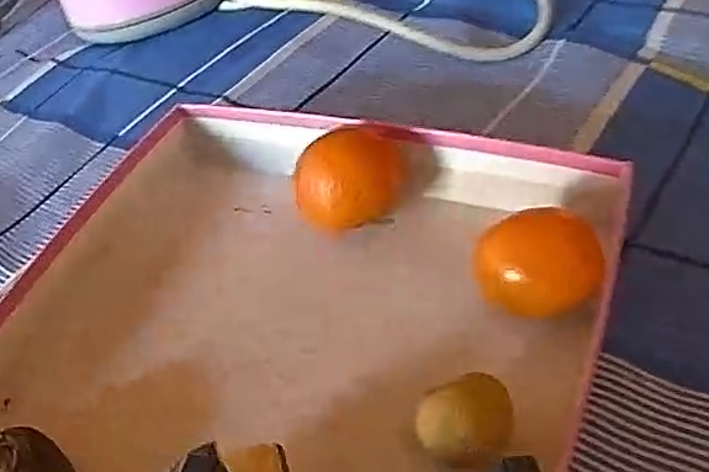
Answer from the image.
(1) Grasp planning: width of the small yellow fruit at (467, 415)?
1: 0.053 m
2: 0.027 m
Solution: 2: 0.027 m
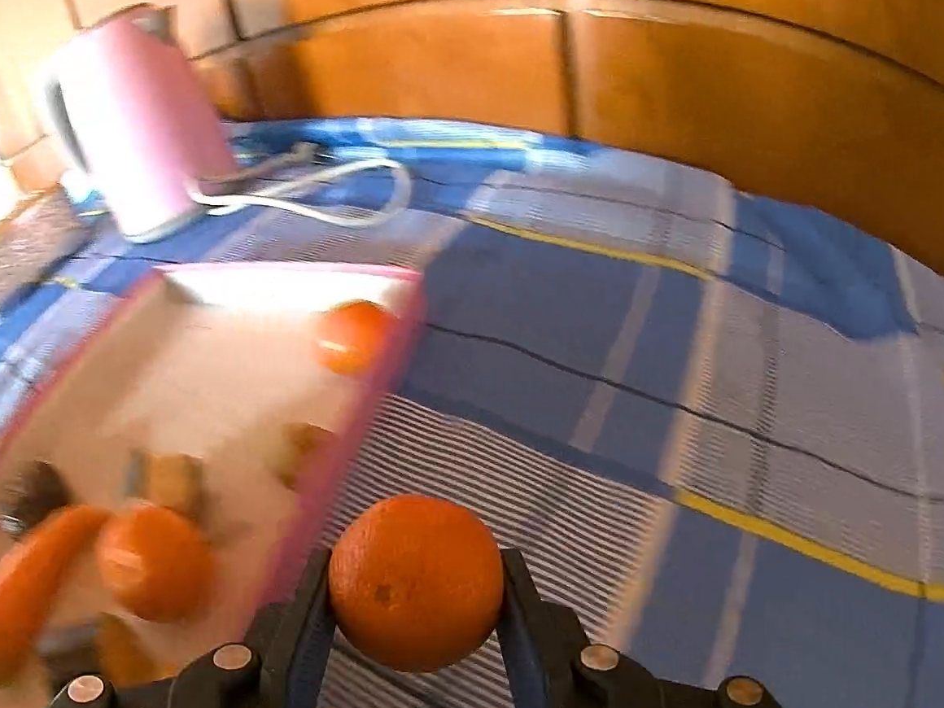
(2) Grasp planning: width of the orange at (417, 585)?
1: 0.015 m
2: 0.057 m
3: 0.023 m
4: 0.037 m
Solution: 4: 0.037 m
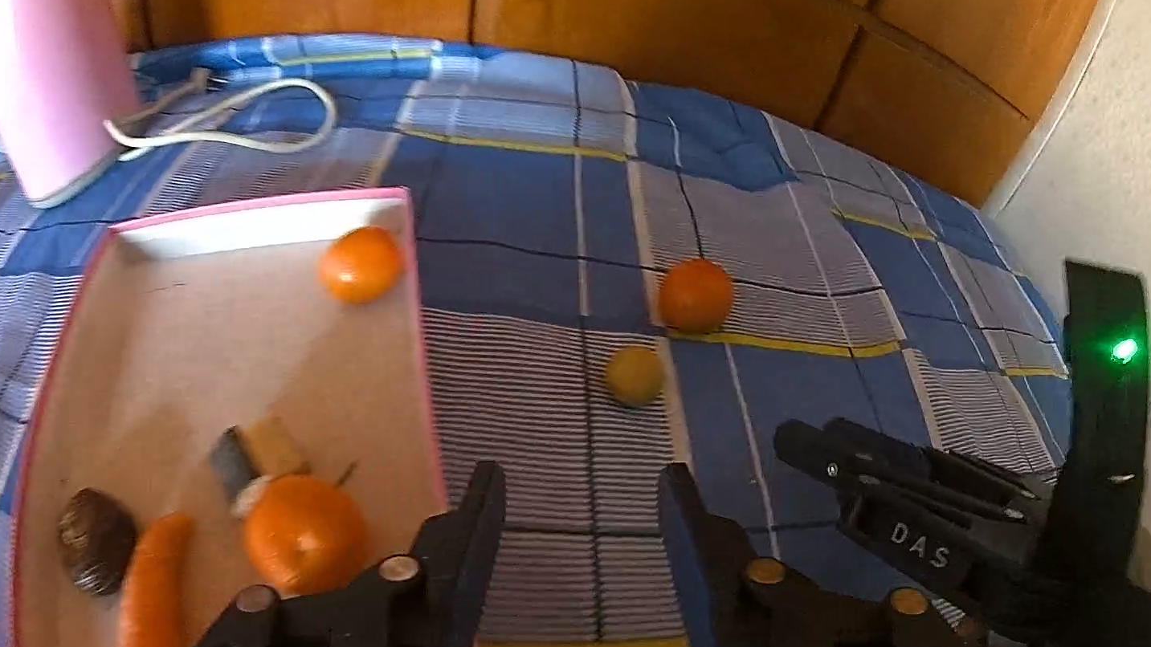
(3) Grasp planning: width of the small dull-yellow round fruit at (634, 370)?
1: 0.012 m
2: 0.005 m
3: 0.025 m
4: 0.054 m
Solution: 3: 0.025 m
